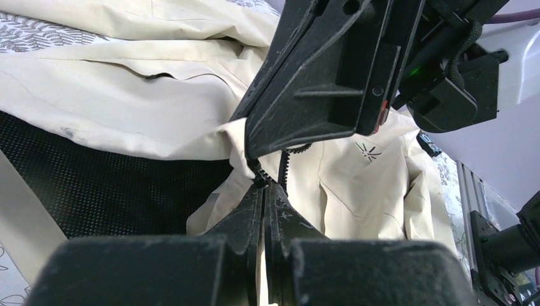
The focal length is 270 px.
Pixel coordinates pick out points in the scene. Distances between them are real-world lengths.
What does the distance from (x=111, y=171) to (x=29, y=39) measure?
0.173 meters

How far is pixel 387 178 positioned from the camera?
0.348 metres

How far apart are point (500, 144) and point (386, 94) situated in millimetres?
704

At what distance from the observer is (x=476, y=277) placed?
0.404 m

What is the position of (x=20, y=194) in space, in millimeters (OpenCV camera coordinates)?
(-171, 26, 185)

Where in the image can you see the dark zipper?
(282, 167)

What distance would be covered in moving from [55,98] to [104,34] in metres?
0.139

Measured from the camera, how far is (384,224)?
29.2 cm

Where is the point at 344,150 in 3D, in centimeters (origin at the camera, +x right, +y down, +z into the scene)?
(11.0, -0.8, 41.3)

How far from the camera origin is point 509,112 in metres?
0.618

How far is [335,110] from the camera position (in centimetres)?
15.3

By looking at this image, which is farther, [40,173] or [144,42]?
[144,42]

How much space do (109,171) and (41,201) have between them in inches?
1.94

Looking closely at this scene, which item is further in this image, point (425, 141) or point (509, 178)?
point (509, 178)

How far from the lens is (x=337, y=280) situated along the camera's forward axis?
0.030m

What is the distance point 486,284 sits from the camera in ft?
1.287

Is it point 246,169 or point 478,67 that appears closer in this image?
point 246,169

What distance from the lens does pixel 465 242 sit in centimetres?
45.9
